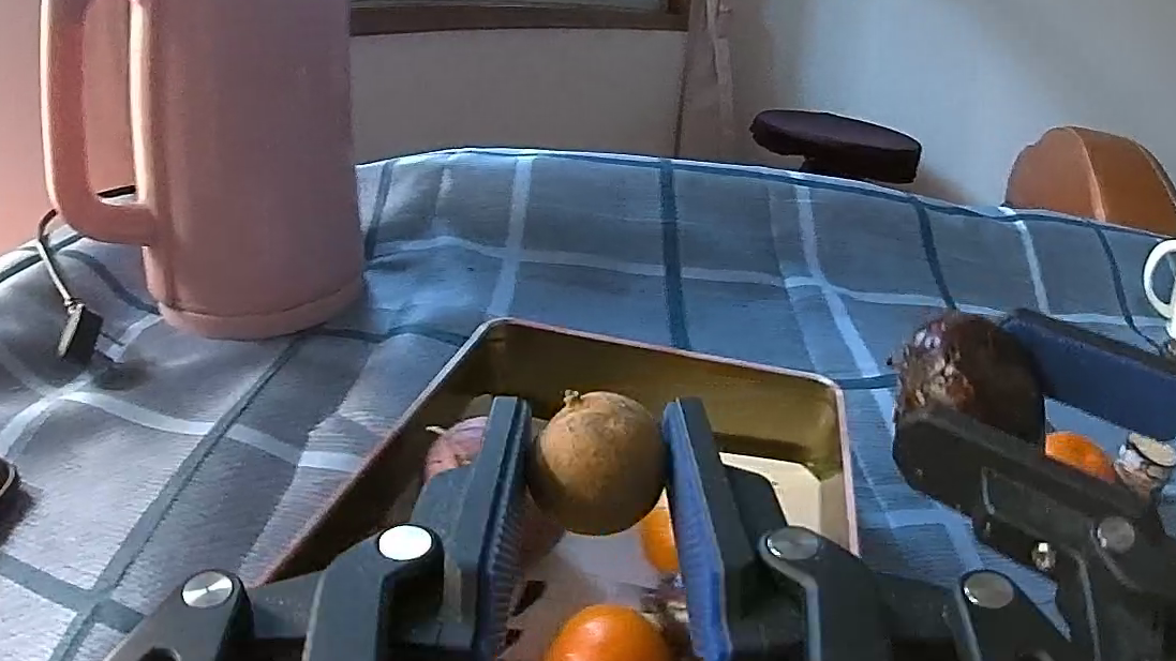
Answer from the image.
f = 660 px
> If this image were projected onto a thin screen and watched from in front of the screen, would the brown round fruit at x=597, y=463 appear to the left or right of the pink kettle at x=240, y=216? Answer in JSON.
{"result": "right"}
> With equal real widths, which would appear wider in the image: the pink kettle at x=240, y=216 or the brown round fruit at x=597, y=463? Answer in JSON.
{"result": "the brown round fruit"}
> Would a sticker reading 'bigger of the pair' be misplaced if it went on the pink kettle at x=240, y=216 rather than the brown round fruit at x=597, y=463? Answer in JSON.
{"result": "no"}
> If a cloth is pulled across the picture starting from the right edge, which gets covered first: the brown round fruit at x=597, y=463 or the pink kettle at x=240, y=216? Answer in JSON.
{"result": "the brown round fruit"}
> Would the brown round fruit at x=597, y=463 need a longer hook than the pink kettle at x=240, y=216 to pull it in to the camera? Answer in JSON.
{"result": "no"}
